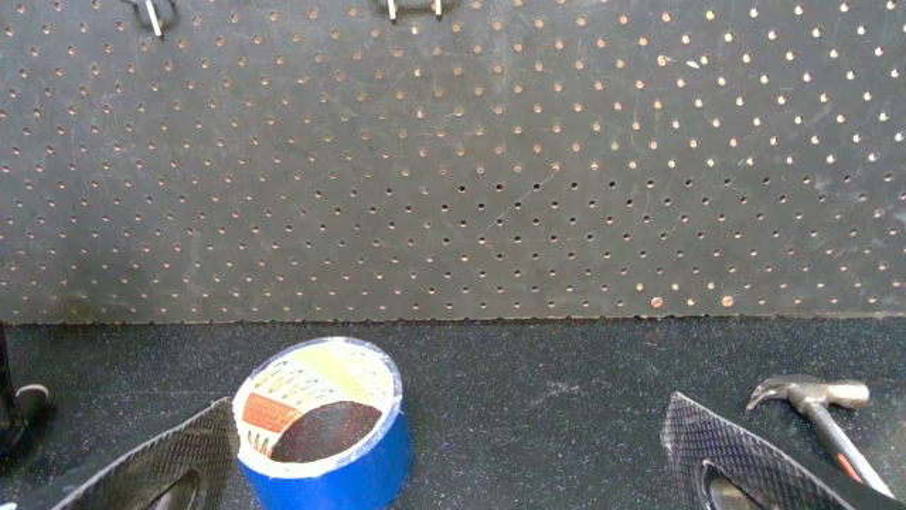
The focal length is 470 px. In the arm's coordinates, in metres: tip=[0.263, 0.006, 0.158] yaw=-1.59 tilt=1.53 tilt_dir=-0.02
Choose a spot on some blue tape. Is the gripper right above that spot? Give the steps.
Blue tape: at (360, 486)
Going straight down, the gripper lands: below the picture
Offset right in the picture ≈ -0.049 m
Offset up in the picture ≈ 0.061 m
Picture right, in the arm's axes = (cos(yaw), sin(yaw)) = (cos(-1.59), sin(-1.59)) = (-0.019, -1.000)
Picture up, in the arm's axes = (-sin(yaw), cos(yaw)) = (1.000, -0.019)
Move = offset right × picture right + offset up × picture up = -0.049 × (-0.019, -1.000) + 0.061 × (1.000, -0.019) = (0.062, 0.048) m
Goal = tip + move = (0.263, 0.006) + (0.062, 0.048) = (0.325, 0.054) m
Distance to move = √(0.062² + 0.048²) = 0.078 m
Lined up (within 0.02 m)? 0.078 ≥ 0.02, so no
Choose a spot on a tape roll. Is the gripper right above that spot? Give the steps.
Tape roll: at (319, 403)
Going straight down, the gripper lands: below the picture
Offset right in the picture ≈ -0.094 m
Offset up in the picture ≈ 0.135 m
Picture right, in the arm's axes = (cos(yaw), sin(yaw)) = (cos(-1.59), sin(-1.59)) = (-0.019, -1.000)
Picture up, in the arm's axes = (-sin(yaw), cos(yaw)) = (1.000, -0.019)
Move = offset right × picture right + offset up × picture up = -0.094 × (-0.019, -1.000) + 0.135 × (1.000, -0.019) = (0.137, 0.091) m
Goal = tip + move = (0.263, 0.006) + (0.137, 0.091) = (0.400, 0.097) m
Distance to move = √(0.137² + 0.091²) = 0.164 m
Lined up (within 0.02 m)? 0.164 ≥ 0.02, so no
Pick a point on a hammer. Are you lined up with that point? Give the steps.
Hammer: at (810, 391)
Going straight down, the gripper lands: below the picture
Offset right in the picture ≈ 0.199 m
Offset up in the picture ≈ 0.123 m
Picture right, in the arm's axes = (cos(yaw), sin(yaw)) = (cos(-1.59), sin(-1.59)) = (-0.019, -1.000)
Picture up, in the arm's axes = (-sin(yaw), cos(yaw)) = (1.000, -0.019)
Move = offset right × picture right + offset up × picture up = 0.199 × (-0.019, -1.000) + 0.123 × (1.000, -0.019) = (0.119, -0.201) m
Goal = tip + move = (0.263, 0.006) + (0.119, -0.201) = (0.382, -0.195) m
Distance to move = √(0.119² + (-0.201)²) = 0.234 m
Lined up (within 0.02 m)? 0.234 ≥ 0.02, so no
